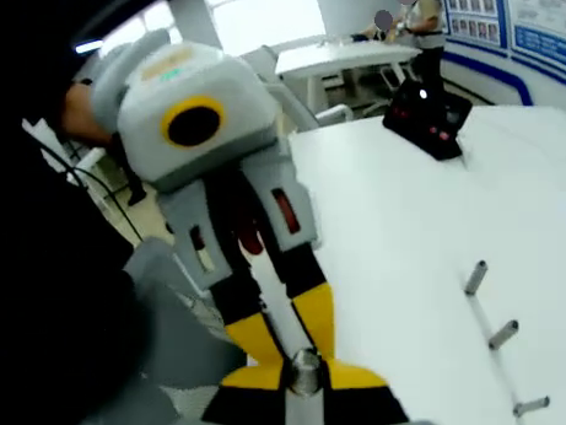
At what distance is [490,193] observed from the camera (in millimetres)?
342

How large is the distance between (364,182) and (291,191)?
1.163 ft

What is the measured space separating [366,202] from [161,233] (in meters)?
1.97

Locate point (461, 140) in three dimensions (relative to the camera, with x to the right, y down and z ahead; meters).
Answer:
(0.403, -0.180, 0.477)

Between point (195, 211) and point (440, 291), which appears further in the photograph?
point (440, 291)

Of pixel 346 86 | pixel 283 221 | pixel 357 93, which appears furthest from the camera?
pixel 346 86

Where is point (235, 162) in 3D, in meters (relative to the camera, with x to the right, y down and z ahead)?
(-0.027, -0.028, 0.140)

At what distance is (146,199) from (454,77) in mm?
4183

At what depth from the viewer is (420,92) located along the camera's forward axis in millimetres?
485

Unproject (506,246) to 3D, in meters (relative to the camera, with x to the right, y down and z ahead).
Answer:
(0.316, 0.038, 0.263)

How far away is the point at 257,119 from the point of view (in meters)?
0.11

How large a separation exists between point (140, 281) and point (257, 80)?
0.25m

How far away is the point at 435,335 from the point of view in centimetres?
22.3

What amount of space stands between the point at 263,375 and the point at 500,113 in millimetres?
888

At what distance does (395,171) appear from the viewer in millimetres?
455

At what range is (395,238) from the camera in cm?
34.0

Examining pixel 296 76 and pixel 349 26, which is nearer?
pixel 296 76

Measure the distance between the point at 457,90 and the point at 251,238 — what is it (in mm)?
3730

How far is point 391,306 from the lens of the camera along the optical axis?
27.0 cm

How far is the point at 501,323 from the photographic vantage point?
196 mm

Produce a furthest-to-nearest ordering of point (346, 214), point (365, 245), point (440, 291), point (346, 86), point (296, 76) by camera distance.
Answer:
point (346, 86) > point (296, 76) > point (346, 214) > point (365, 245) > point (440, 291)

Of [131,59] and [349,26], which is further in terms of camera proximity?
[349,26]

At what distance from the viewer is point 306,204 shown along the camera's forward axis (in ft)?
0.43
